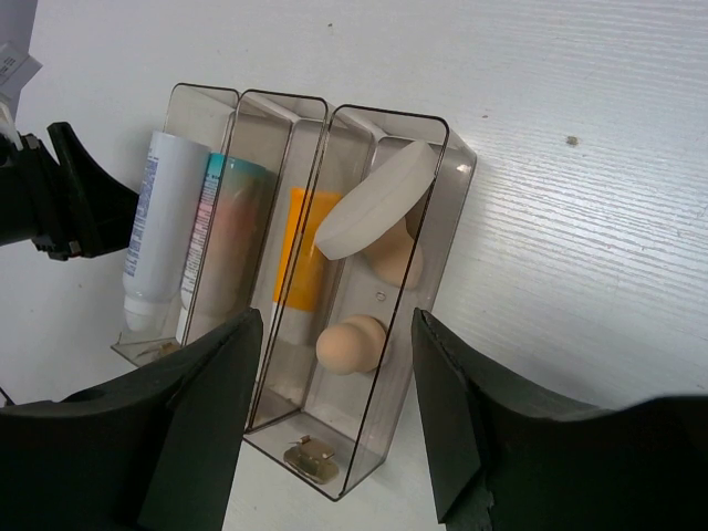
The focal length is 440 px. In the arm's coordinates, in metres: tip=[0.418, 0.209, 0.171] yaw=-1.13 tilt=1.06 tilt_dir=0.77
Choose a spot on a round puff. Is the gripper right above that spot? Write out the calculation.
Round puff: at (376, 199)
Going straight down, the gripper lands at: (463, 315)
Error right in the picture ≈ -0.019 m
Error up in the picture ≈ 0.060 m
Picture right, in the arm's axes = (cos(yaw), sin(yaw)) = (cos(-1.13), sin(-1.13)) = (0.427, -0.904)
Picture up, in the arm's axes = (-sin(yaw), cos(yaw)) = (0.904, 0.427)
Move = error right · picture right + error up · picture up = -0.019 · (0.427, -0.904) + 0.060 · (0.904, 0.427) = (0.046, 0.043) m
New position = tip + move = (0.418, 0.209) + (0.046, 0.043) = (0.464, 0.252) m
Distance to move = √(0.046² + 0.043²) = 0.063 m
Lined up (within 0.02 m)? 0.063 ≥ 0.02, so no
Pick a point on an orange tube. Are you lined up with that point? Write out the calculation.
Orange tube: at (301, 249)
Going straight down, the gripper lands at: (463, 315)
Error right in the picture ≈ -0.088 m
Error up in the picture ≈ 0.041 m
Picture right, in the arm's axes = (cos(yaw), sin(yaw)) = (cos(-1.13), sin(-1.13)) = (0.427, -0.904)
Picture up, in the arm's axes = (-sin(yaw), cos(yaw)) = (0.904, 0.427)
Move = error right · picture right + error up · picture up = -0.088 · (0.427, -0.904) + 0.041 · (0.904, 0.427) = (-0.001, 0.097) m
New position = tip + move = (0.418, 0.209) + (-0.001, 0.097) = (0.417, 0.306) m
Distance to move = √((-0.001)² + 0.097²) = 0.097 m
Lined up (within 0.02 m)? 0.097 ≥ 0.02, so no
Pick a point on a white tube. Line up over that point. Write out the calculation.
White tube: at (160, 221)
Going straight down, the gripper lands at: (463, 315)
Error right in the picture ≈ -0.208 m
Error up in the picture ≈ 0.068 m
Picture right, in the arm's axes = (cos(yaw), sin(yaw)) = (cos(-1.13), sin(-1.13)) = (0.427, -0.904)
Picture up, in the arm's axes = (-sin(yaw), cos(yaw)) = (0.904, 0.427)
Move = error right · picture right + error up · picture up = -0.208 · (0.427, -0.904) + 0.068 · (0.904, 0.427) = (-0.027, 0.217) m
New position = tip + move = (0.418, 0.209) + (-0.027, 0.217) = (0.391, 0.426) m
Distance to move = √((-0.027)² + 0.217²) = 0.219 m
Lined up to begin with (within 0.02 m)? 0.219 ≥ 0.02, so no
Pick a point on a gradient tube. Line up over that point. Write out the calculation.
Gradient tube: at (216, 232)
Going straight down, the gripper lands at: (463, 315)
Error right in the picture ≈ -0.165 m
Error up in the picture ≈ 0.059 m
Picture right, in the arm's axes = (cos(yaw), sin(yaw)) = (cos(-1.13), sin(-1.13)) = (0.427, -0.904)
Picture up, in the arm's axes = (-sin(yaw), cos(yaw)) = (0.904, 0.427)
Move = error right · picture right + error up · picture up = -0.165 · (0.427, -0.904) + 0.059 · (0.904, 0.427) = (-0.017, 0.174) m
New position = tip + move = (0.418, 0.209) + (-0.017, 0.174) = (0.401, 0.383) m
Distance to move = √((-0.017)² + 0.174²) = 0.175 m
Lined up to begin with (within 0.02 m)? 0.175 ≥ 0.02, so no
